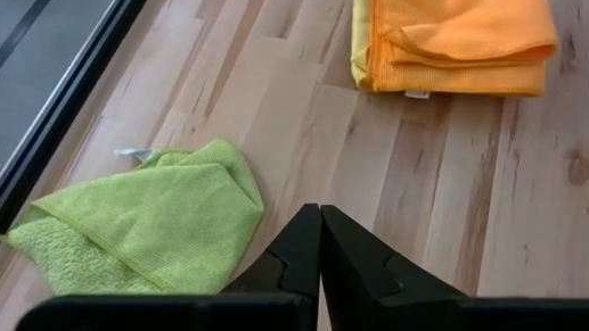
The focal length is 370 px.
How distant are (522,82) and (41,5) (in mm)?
2093

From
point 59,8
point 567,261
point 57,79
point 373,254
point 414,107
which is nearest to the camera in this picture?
point 373,254

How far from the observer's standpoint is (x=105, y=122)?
37.4cm

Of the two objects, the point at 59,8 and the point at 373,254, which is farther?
the point at 59,8

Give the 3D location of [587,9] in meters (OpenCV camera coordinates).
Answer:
(0.299, -0.159, 0.372)

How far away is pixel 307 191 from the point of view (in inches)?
12.83

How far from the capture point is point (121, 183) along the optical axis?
31.5 cm

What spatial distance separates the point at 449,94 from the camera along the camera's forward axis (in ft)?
1.147

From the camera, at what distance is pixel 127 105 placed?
0.380 metres

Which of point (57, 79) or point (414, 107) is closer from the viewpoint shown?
point (414, 107)

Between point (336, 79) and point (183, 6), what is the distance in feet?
0.677

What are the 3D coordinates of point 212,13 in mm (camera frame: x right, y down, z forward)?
(-94, -175, 417)

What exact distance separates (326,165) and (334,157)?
11 mm

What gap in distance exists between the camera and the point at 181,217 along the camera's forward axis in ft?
0.982

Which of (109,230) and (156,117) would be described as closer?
(109,230)

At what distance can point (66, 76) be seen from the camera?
38.5 centimetres

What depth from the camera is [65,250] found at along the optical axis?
284 millimetres

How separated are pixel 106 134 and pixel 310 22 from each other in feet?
0.799

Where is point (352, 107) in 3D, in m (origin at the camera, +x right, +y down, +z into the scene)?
(0.056, -0.056, 0.354)

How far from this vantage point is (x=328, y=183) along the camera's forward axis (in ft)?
1.073

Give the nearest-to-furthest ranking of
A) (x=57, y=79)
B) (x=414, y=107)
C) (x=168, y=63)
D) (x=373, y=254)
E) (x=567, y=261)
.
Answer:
(x=373, y=254) < (x=567, y=261) < (x=414, y=107) < (x=168, y=63) < (x=57, y=79)

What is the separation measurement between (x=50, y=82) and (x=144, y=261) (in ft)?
5.227

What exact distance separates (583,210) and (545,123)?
0.082 metres
